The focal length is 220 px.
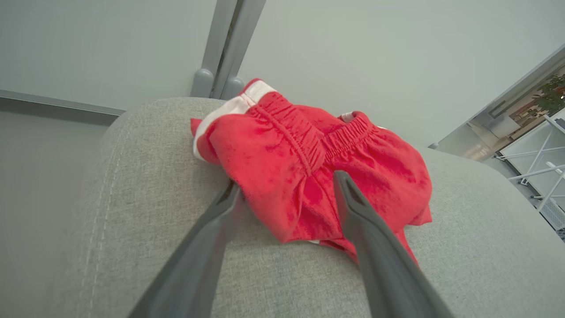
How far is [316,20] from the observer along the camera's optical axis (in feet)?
1.48

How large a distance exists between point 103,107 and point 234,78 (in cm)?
30.6

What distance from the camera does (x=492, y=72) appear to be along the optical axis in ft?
2.16

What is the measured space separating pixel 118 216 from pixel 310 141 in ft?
0.39

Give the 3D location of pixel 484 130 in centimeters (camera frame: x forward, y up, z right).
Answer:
(277.4, 59.3, 263.9)

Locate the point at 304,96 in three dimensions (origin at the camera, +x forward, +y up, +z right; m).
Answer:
(0.582, 0.213, 0.057)

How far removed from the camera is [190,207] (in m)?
0.13

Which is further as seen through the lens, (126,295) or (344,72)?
(344,72)

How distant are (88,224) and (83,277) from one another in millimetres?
30

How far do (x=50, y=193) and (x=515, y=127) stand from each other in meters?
4.03

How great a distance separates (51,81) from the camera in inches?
16.34

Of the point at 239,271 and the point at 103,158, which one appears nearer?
the point at 239,271

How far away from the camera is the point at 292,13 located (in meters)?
0.43

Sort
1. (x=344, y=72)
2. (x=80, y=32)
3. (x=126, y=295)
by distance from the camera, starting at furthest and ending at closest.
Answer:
1. (x=344, y=72)
2. (x=80, y=32)
3. (x=126, y=295)

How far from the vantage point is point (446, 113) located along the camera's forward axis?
0.76m

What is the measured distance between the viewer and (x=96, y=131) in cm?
46.6

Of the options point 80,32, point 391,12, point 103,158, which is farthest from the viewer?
point 391,12

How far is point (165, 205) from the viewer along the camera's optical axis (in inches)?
5.06

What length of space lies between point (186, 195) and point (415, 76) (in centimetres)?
70.2

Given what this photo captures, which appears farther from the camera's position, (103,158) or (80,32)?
(80,32)

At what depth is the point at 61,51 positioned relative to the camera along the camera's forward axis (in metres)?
0.38

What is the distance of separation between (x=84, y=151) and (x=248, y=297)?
0.51 m

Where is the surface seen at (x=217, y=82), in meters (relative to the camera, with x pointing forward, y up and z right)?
(0.479, 0.207, -0.144)
